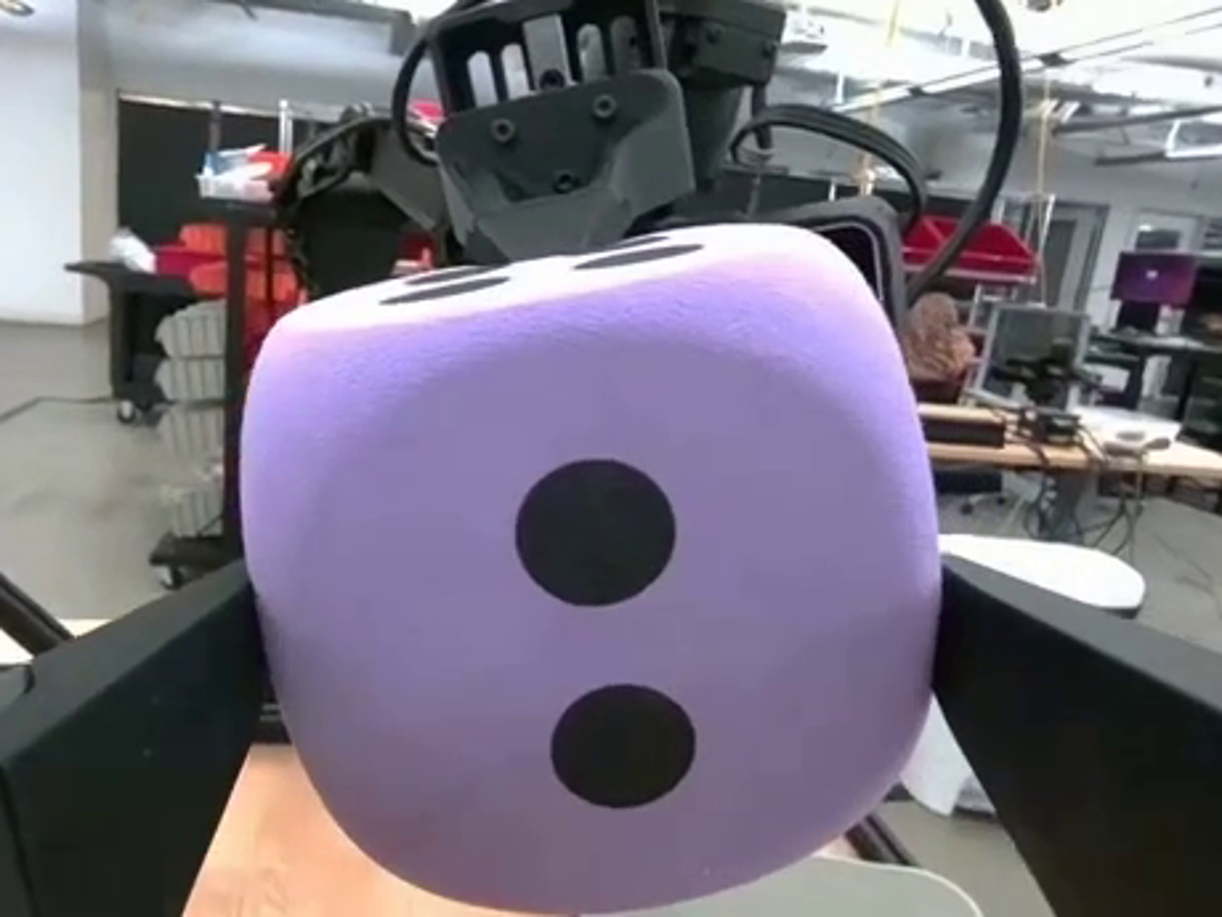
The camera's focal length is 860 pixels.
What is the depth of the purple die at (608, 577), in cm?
9.3
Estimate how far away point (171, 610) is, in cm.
8.6
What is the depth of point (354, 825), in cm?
9.8
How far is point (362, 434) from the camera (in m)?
0.087
